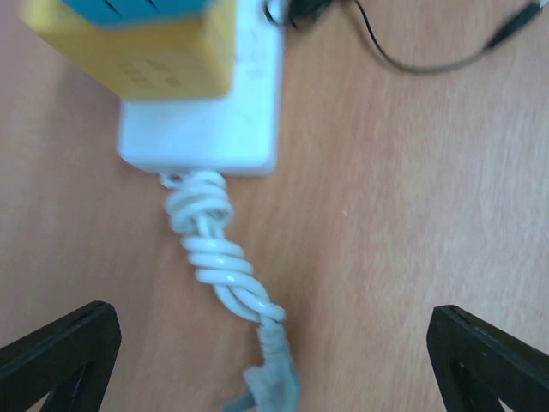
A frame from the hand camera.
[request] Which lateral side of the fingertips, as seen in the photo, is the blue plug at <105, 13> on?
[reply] left
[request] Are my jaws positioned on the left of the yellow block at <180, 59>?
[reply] no
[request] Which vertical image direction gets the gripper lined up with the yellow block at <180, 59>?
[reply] up
